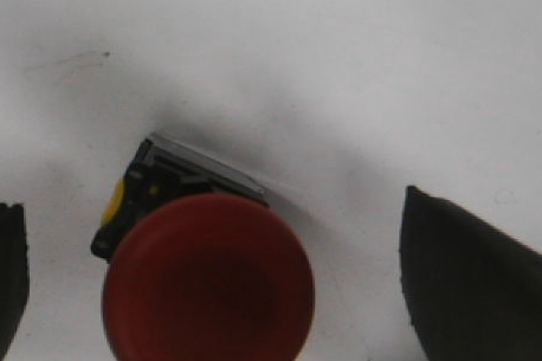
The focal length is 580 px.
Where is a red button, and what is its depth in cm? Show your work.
Position in the image: (208, 288)
Edge pixels: (103, 300), (313, 300)
Size in the image = 313 − 103 = 210 px
Actual size ≈ 3.8 cm
Depth = focal length × actual size ÷ size in the image = 580 × 3.8 ÷ 210 = 10.5 cm
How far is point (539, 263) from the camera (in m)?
0.083
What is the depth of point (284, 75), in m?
0.179
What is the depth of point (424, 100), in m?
0.186
